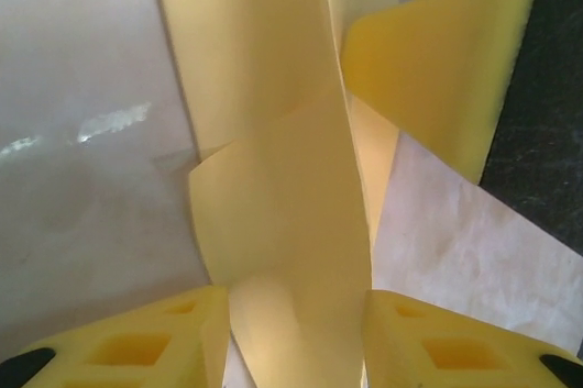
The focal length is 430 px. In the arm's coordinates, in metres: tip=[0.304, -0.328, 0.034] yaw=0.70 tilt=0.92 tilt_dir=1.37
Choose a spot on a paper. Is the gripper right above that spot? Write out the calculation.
Paper: at (261, 4)
Going straight down, the gripper lands at: (259, 297)
Gap right in the picture ~ -0.002 m
Gap up in the picture ~ 0.069 m
Picture right, in the arm's axes = (cos(yaw), sin(yaw)) = (cos(0.70), sin(0.70)) = (0.765, 0.644)
Picture up, in the arm's axes = (-sin(yaw), cos(yaw)) = (-0.644, 0.765)
Move = gap right * picture right + gap up * picture up = -0.002 * (0.765, 0.644) + 0.069 * (-0.644, 0.765) = (-0.046, 0.051) m
Target = tip + move = (0.304, -0.328) + (-0.046, 0.051) = (0.258, -0.277) m
Distance to move = sqrt((-0.046)**2 + 0.051**2) = 0.069 m
Lined up (within 0.02 m)? 0.069 >= 0.02, so no
